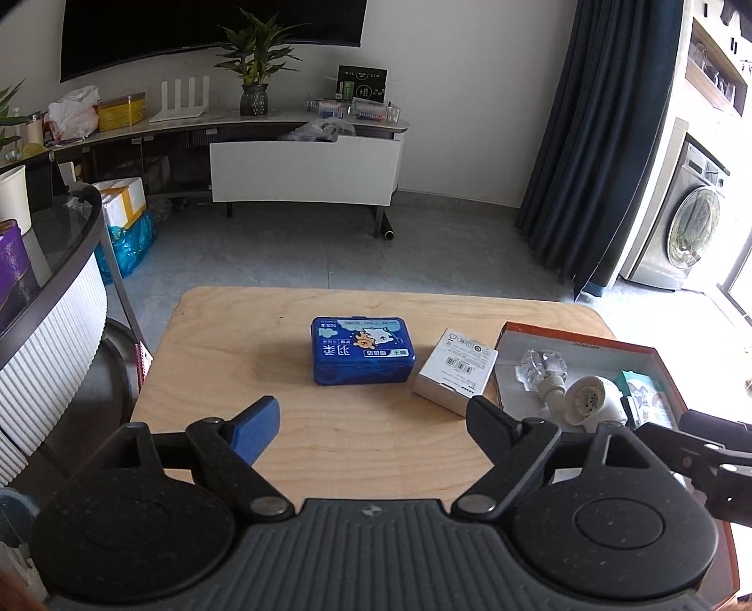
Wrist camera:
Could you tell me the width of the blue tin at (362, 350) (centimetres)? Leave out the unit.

8.6

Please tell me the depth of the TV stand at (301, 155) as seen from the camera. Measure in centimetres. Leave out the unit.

95.3

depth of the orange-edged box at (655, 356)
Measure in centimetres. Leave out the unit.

32.5

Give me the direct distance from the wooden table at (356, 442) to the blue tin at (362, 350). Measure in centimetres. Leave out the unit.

7.6

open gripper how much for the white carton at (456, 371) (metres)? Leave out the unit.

0.057

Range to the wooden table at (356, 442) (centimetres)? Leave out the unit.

26.1

